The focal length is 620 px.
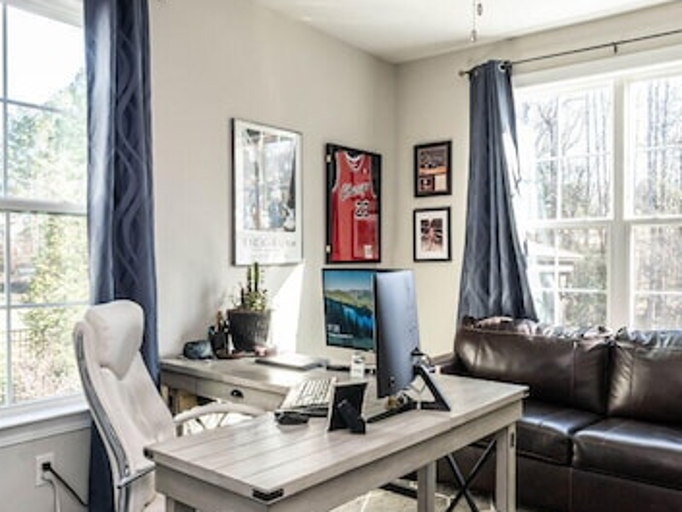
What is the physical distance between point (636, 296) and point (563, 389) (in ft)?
2.77

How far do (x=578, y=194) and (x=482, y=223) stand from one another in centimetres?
64

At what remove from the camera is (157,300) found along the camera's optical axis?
304cm

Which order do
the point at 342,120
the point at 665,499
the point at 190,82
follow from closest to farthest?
the point at 665,499 → the point at 190,82 → the point at 342,120

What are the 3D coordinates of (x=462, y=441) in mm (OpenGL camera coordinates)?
(417, -631, -2134)

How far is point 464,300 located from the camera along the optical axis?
13.8 feet

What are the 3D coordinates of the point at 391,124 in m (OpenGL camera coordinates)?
(0.39, 1.00, -4.72)

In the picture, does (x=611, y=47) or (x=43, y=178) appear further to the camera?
(x=611, y=47)

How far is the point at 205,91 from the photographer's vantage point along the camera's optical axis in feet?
11.0

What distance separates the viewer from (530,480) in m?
3.01

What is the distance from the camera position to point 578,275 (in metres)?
3.99

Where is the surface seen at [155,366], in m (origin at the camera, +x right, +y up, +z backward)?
(-0.84, -0.50, -2.88)

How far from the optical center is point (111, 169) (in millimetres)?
2725

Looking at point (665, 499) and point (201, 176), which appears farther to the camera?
point (201, 176)

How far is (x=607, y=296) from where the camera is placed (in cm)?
386

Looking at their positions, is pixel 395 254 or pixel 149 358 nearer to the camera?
pixel 149 358

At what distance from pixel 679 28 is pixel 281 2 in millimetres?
2304

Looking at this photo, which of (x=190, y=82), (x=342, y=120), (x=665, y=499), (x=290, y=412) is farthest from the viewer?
(x=342, y=120)

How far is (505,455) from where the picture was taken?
2423 millimetres

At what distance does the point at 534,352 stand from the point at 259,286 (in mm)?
1605

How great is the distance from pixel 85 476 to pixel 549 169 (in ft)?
10.6

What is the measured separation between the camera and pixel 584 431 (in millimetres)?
2915

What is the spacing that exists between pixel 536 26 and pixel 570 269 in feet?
5.20
